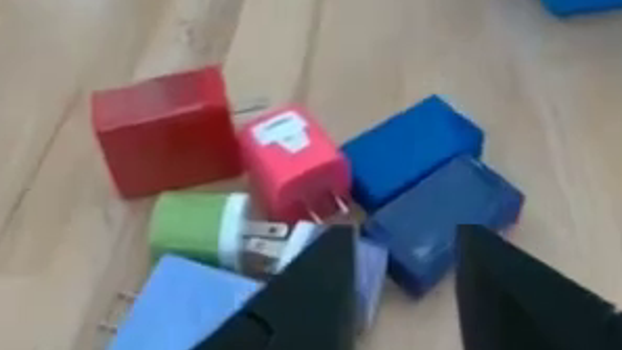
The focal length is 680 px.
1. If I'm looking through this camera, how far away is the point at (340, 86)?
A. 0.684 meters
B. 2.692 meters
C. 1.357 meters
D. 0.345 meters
D. 0.345 meters
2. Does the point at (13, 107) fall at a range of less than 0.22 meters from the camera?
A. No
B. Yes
A. No
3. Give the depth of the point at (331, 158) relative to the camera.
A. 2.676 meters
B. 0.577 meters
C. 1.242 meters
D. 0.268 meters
D. 0.268 meters
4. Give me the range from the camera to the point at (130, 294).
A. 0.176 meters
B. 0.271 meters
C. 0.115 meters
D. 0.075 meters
B. 0.271 meters
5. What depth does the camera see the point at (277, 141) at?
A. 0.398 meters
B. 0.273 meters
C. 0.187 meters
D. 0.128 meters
B. 0.273 meters
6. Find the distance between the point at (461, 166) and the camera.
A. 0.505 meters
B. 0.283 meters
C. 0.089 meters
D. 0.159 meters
B. 0.283 meters
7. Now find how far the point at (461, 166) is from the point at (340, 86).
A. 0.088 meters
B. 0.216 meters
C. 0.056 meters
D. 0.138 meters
A. 0.088 meters
